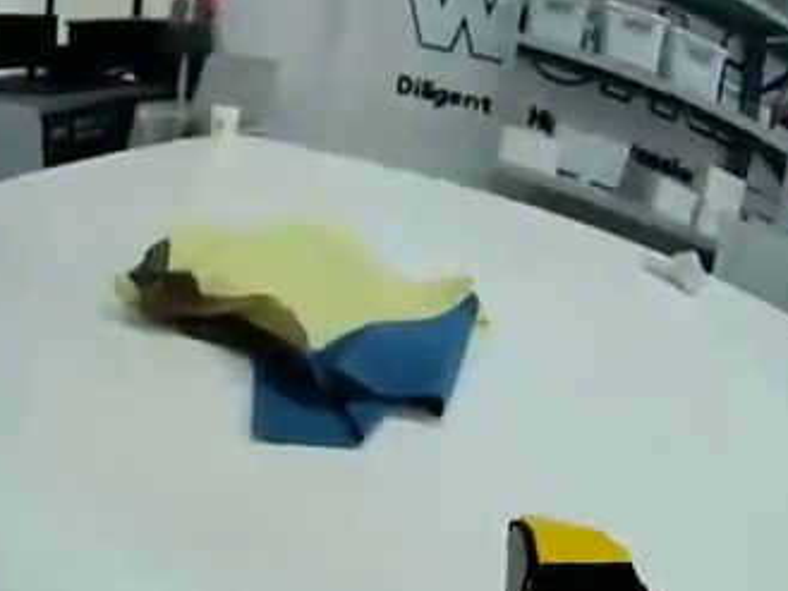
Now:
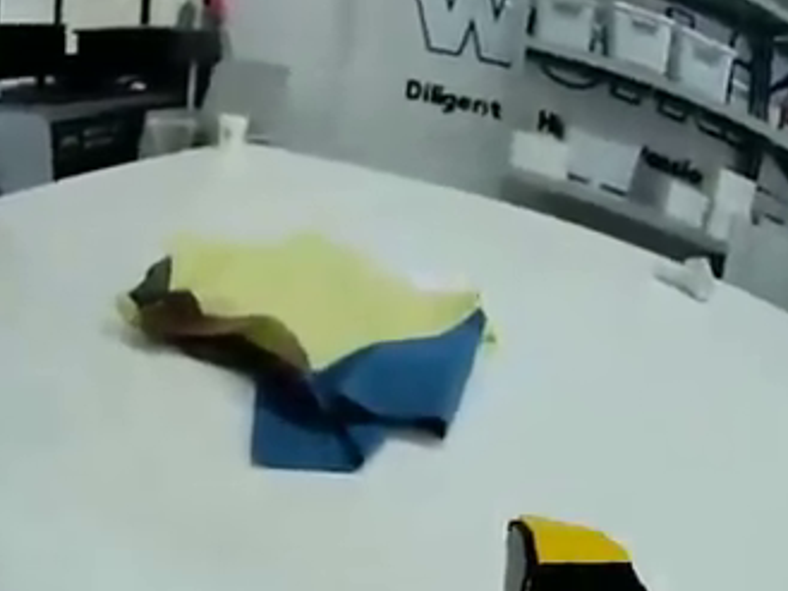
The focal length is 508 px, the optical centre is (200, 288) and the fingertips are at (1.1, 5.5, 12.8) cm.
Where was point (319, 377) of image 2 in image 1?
[318, 356]
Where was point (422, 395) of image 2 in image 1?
[419, 376]
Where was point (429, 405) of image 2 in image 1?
[426, 385]
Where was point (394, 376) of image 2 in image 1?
[391, 357]
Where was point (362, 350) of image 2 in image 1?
[360, 329]
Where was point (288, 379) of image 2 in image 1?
[287, 357]
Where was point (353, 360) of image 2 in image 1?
[351, 339]
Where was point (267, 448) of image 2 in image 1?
[267, 424]
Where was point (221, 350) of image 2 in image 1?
[219, 329]
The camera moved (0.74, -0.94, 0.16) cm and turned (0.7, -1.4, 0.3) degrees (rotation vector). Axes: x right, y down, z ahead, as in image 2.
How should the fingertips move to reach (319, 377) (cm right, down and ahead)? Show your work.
Match in image 1: (318, 356)
Lens distortion: too large to triangulate
Depth by eye ≈ 31.8 cm
Right of the camera ≈ 7.7 cm
Down from the camera ≈ 5.8 cm
Offset = (right, down, depth) − fingertips = (7.7, 5.8, 31.8) − (1.1, 5.5, 12.8) = (6.6, 0.3, 19.0) cm
Between the fingers? no
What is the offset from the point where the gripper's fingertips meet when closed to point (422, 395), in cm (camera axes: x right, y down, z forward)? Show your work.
Match in image 1: (419, 376)
Lens distortion: too large to triangulate
Depth by eye ≈ 31.2 cm
Right of the camera ≈ 14.9 cm
Down from the camera ≈ 7.2 cm
Offset = (right, down, depth) − fingertips = (14.9, 7.2, 31.2) − (1.1, 5.5, 12.8) = (13.8, 1.7, 18.4) cm
Between the fingers? no
